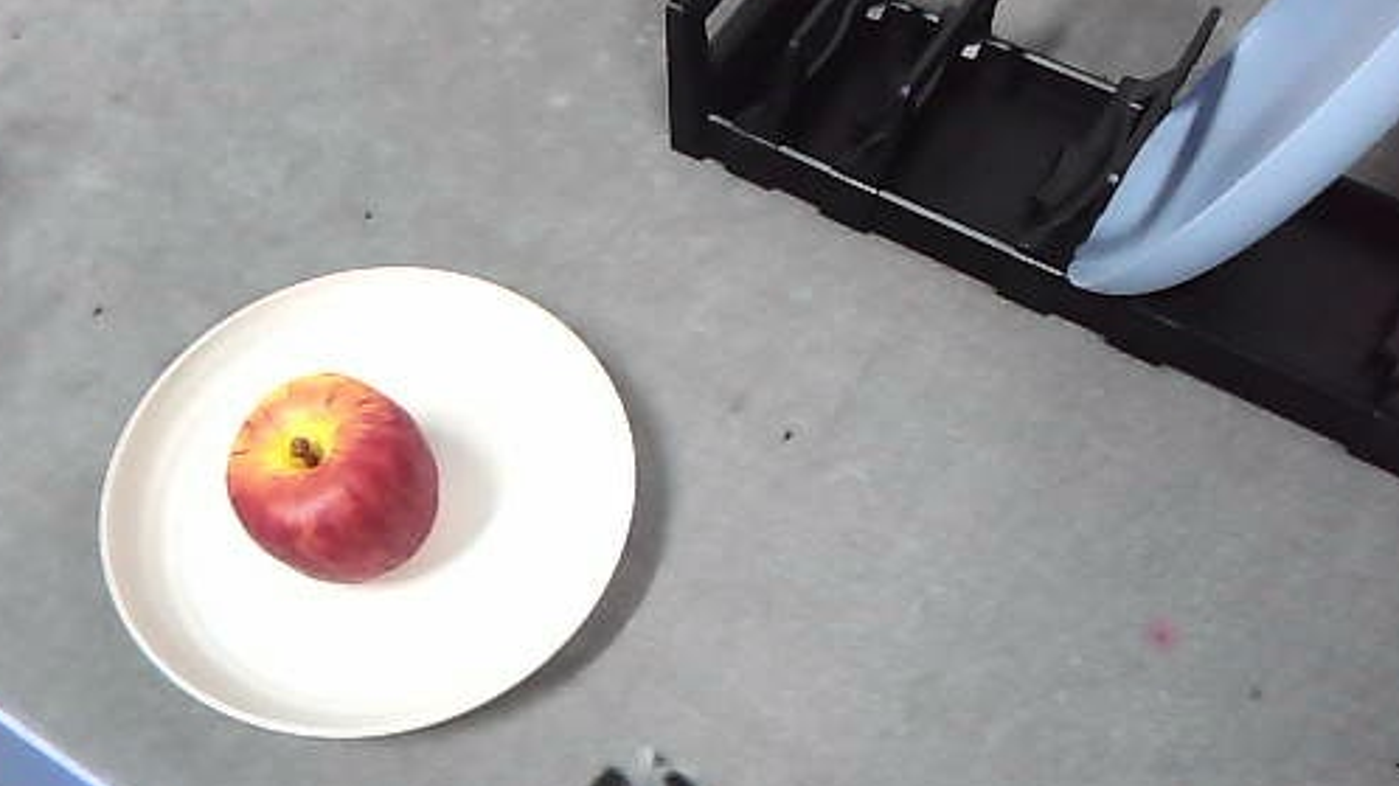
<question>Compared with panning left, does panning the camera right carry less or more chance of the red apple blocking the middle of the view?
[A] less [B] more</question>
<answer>[A] less</answer>
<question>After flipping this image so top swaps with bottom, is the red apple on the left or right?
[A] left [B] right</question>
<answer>[A] left</answer>
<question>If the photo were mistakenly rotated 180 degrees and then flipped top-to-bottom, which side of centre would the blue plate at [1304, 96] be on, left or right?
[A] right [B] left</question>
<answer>[B] left</answer>
